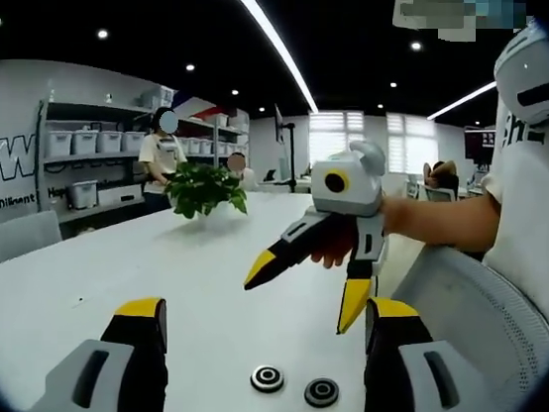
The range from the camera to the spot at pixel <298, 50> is 111 in.
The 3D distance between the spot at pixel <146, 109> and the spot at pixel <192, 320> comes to 103 in.
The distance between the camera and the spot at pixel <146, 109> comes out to 80 in.
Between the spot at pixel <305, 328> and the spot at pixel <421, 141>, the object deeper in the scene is the spot at pixel <421, 141>.
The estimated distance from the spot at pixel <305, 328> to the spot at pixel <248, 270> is 10 in.
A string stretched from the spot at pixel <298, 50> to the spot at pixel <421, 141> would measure 172 in.
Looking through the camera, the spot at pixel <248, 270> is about 21 in away.
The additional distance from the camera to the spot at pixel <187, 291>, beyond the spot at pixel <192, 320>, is 4 in.
